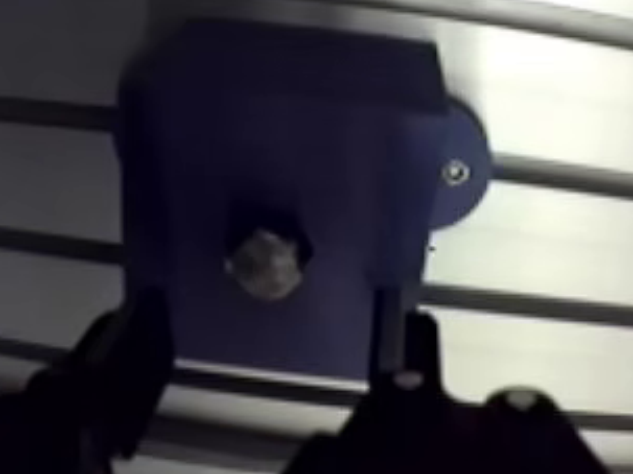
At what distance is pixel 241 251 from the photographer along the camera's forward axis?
182 mm

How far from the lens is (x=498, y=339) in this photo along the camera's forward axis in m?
0.28

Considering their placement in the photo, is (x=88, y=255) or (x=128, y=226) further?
(x=88, y=255)

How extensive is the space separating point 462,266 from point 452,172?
38mm

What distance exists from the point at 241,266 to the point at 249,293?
0.01m

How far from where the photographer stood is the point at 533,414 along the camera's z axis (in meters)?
0.12

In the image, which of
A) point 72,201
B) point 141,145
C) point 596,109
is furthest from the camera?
point 72,201

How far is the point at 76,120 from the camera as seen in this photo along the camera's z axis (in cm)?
26.1

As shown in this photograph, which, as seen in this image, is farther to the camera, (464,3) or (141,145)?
(464,3)

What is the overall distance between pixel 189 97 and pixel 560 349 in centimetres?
17.2

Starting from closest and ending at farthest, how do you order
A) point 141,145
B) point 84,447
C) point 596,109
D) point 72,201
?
1. point 84,447
2. point 141,145
3. point 596,109
4. point 72,201

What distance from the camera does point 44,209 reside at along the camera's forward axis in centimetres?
27.2

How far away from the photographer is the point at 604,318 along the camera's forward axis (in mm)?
275

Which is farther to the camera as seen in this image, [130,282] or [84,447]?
[130,282]

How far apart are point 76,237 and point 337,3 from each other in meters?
0.13

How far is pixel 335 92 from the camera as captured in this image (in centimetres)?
18.0

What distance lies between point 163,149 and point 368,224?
1.98 inches

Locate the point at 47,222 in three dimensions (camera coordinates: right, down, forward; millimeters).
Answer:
(-96, -5, 274)

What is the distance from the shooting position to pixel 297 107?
176mm

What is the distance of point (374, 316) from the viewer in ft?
0.60

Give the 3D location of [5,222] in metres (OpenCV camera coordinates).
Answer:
(-0.114, -0.005, 0.276)

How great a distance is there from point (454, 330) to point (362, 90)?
0.12 meters

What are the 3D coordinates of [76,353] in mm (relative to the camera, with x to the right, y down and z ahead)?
(-49, 23, 156)
